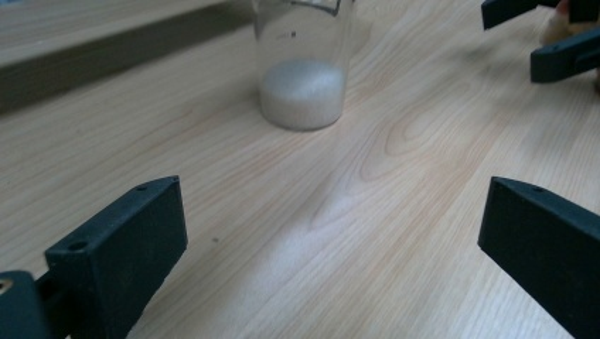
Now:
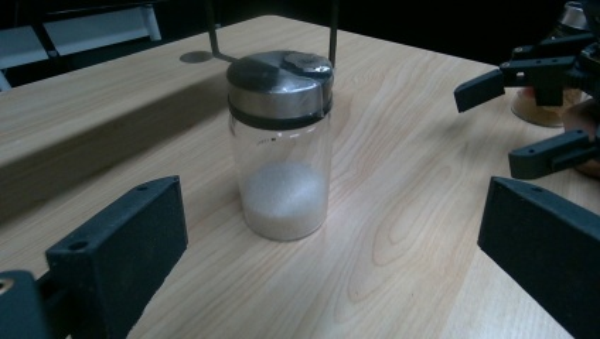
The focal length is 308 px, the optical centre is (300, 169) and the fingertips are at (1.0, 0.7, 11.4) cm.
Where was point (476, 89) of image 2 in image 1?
[506, 2]
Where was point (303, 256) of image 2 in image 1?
[317, 144]
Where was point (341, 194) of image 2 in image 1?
[357, 99]
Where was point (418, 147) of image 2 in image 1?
[437, 66]
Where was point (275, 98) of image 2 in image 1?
out of view
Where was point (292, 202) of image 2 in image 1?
[309, 88]
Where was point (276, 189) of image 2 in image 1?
[294, 79]
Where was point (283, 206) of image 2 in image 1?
[300, 92]
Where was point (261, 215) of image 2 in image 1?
[277, 99]
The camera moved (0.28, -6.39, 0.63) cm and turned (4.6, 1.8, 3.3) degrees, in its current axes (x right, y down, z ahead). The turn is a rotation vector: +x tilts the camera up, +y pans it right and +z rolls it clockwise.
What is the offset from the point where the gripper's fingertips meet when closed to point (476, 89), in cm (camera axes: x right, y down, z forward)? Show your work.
Match in image 1: (506, 2)
Lens distortion: small
Corrected for the turn = (506, 2) rotated by (-4.6, -1.8, -3.3) degrees = (476, 25)
Parallax in y = 25 - 89 = -64 px
Pixels from centre = 25 - 169 = -144 px
Depth = (focal length * move down - pixels from centre * move ahead) / parallax = (308 * (-6.39) - (-144) * 0.63) / (-64) = (-1968.12 - (-90.72)) / (-64) = -1877.4 / (-64) = 29.3 cm
Right of the camera = (x - centre x) * depth / focal length = (476 - 300) * 29.3 / 308 = 16.7 cm
Down from the camera = (y - centre y) * depth / focal length = (89 - 169) * 29.3 / 308 = -7.6 cm
From the fingertips = (right, down, depth) - fingertips = (16.7, -7.6, 29.3) - (1.0, 0.7, 11.4) = (15.7, -8.3, 17.9) cm
Between the fingers? no
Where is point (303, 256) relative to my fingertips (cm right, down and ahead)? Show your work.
Match in image 1: (317, 144)
Lens distortion: small
Corrected for the turn = (317, 144) rotated by (-4.6, -1.8, -3.3) degrees = (307, 168)
Parallax in y = 168 - 256 = -88 px
Pixels from centre = 168 - 169 = -1 px
Depth = (focal length * move down - pixels from centre * move ahead) / parallax = (308 * (-6.39) - (-1) * 0.63) / (-88) = (-1968.12 - (-0.63)) / (-88) = -1967.49 / (-88) = 22.4 cm
Right of the camera = (x - centre x) * depth / focal length = (303 - 300) * 22.4 / 308 = 0.2 cm
Down from the camera = (y - centre y) * depth / focal length = (256 - 169) * 22.4 / 308 = 6.3 cm
From the fingertips = (right, down, depth) - fingertips = (0.2, 6.3, 22.4) - (1.0, 0.7, 11.4) = (-0.8, 5.6, 11.0) cm
Between the fingers? no
